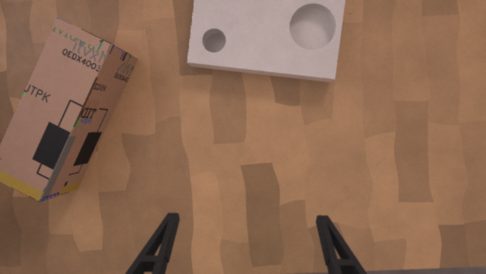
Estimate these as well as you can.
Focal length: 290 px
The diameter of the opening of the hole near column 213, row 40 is 1.1 inches.
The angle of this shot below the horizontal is 87°.
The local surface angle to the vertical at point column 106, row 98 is 0°.
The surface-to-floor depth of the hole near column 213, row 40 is 0.7 inches.
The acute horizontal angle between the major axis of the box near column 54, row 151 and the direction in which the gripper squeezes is 65°.
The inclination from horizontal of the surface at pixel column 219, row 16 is 0°.
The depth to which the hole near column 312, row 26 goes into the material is 0.5 inches.
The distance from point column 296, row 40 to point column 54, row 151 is 11.2 inches.
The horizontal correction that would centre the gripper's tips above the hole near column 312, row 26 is 6.6 inches.
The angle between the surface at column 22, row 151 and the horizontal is 0°.
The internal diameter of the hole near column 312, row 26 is 2.0 inches.
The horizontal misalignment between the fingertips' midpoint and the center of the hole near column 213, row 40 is 5.8 inches.
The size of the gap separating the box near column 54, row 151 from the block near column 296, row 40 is 2.6 inches.
